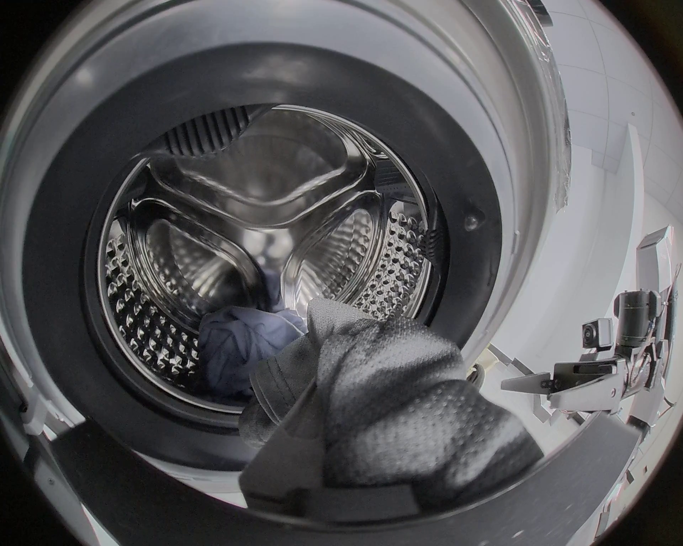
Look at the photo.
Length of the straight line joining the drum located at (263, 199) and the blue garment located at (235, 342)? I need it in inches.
8.8 in or so.
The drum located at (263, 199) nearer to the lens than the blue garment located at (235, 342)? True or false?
False
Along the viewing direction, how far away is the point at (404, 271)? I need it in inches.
I'd say 14.6 in.
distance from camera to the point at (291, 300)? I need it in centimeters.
The depth is 38.2 cm.
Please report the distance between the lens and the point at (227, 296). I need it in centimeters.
33.0 cm from the camera.
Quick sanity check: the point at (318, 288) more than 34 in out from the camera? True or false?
False
